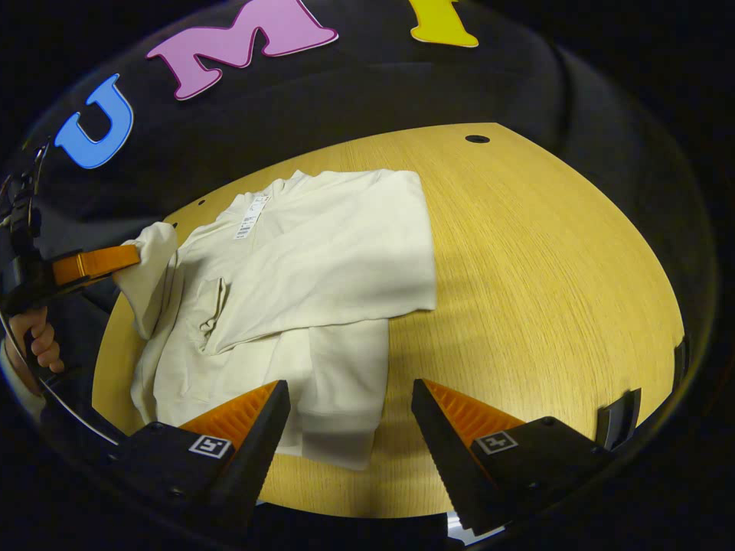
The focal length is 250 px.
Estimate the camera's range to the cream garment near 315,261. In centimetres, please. 28.0 cm.
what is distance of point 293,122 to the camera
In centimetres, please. 46.8 cm.
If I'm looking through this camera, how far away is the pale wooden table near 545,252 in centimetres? 22.9 cm.
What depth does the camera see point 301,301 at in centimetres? 23.8 cm.
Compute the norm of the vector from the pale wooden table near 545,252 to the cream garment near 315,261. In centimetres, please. 27.3 cm.
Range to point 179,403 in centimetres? 19.2 cm.
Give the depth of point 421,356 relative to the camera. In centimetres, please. 19.9 cm.
